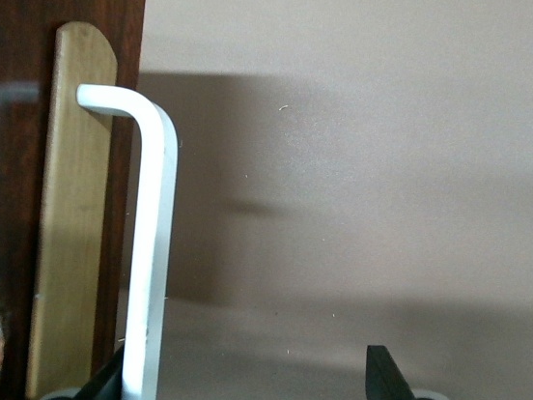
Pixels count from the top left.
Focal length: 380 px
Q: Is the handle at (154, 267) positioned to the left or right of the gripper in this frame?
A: left
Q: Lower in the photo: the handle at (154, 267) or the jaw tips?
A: the jaw tips
